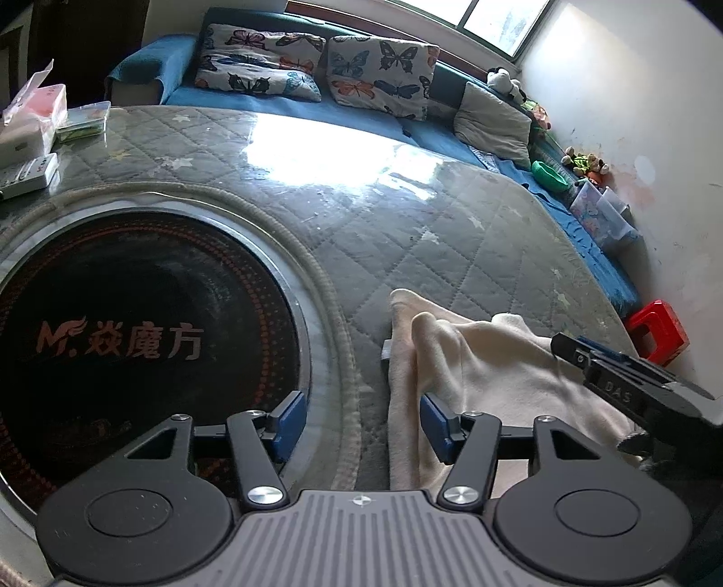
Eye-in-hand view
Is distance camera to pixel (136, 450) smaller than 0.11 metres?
Yes

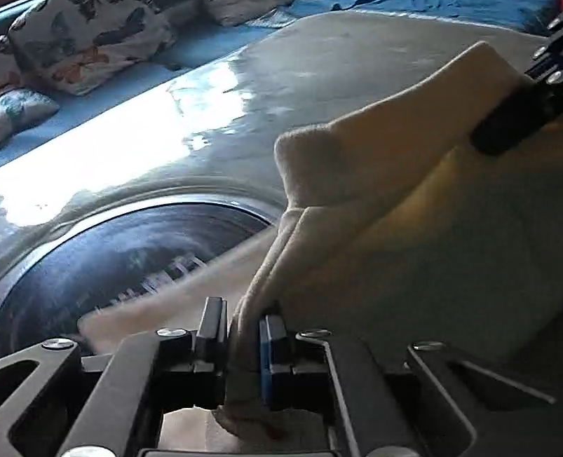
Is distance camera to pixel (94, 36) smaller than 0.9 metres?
No

